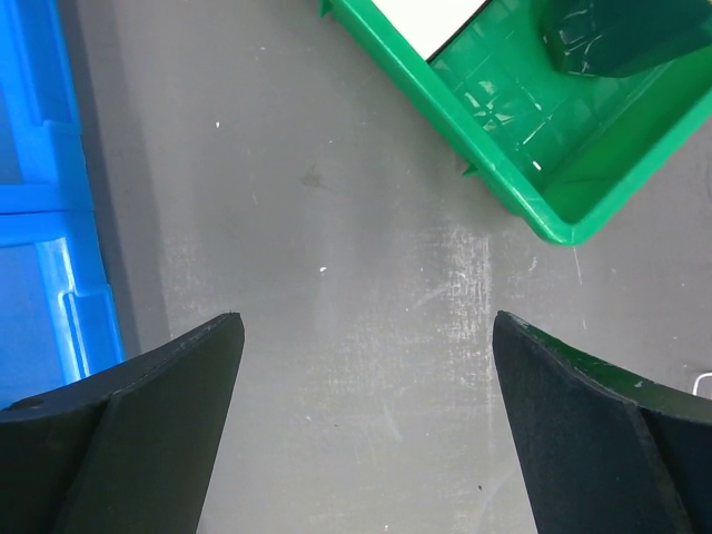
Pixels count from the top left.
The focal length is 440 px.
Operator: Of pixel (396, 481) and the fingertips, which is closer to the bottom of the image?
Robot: pixel (396, 481)
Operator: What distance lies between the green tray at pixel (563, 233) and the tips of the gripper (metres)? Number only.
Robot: 0.131
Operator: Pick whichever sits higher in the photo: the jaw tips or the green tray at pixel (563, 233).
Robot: the green tray at pixel (563, 233)
